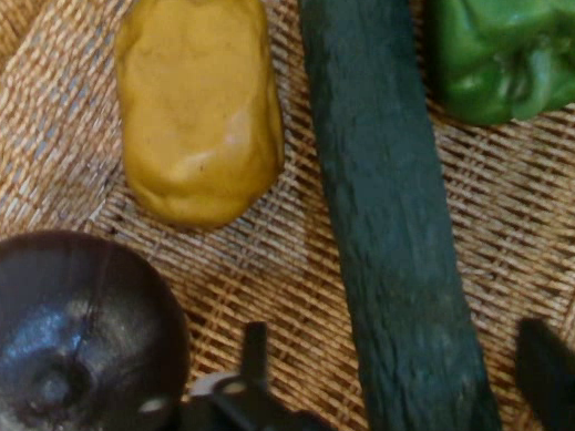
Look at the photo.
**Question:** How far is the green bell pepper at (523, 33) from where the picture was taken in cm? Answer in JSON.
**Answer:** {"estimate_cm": 21.3}

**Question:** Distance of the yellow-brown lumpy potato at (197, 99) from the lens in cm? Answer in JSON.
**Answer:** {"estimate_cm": 22.2}

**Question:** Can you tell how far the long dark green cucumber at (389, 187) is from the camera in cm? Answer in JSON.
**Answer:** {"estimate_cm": 20.2}

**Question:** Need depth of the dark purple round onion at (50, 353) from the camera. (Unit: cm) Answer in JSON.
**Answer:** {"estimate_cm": 18.6}

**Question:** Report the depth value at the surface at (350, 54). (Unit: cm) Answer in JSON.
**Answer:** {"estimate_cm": 21.5}

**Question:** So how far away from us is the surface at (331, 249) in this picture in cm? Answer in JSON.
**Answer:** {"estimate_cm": 25.8}

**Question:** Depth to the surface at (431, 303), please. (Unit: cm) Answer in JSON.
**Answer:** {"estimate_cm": 19.2}

